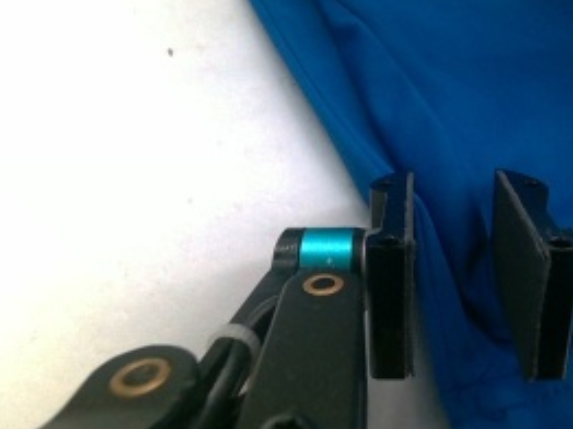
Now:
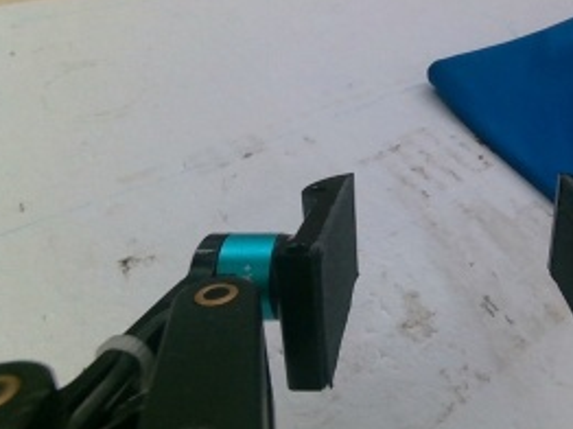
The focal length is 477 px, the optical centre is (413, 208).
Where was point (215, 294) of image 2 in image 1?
on the gripper
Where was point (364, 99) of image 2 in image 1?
out of view
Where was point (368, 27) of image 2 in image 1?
out of view
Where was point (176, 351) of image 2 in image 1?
on the gripper
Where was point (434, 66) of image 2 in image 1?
out of view
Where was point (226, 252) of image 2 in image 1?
on the gripper
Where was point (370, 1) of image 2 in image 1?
out of view
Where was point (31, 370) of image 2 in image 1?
on the gripper
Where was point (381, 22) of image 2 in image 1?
out of view
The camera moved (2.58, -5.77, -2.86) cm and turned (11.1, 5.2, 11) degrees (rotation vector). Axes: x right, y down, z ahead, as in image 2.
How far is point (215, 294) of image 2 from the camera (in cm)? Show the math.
Same point in image 1: it moves with the camera, so can't triangulate
Depth ≈ 7.1 cm
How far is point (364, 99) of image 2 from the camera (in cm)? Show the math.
Same point in image 1: out of view, so can't triangulate
Depth ≈ 28.3 cm
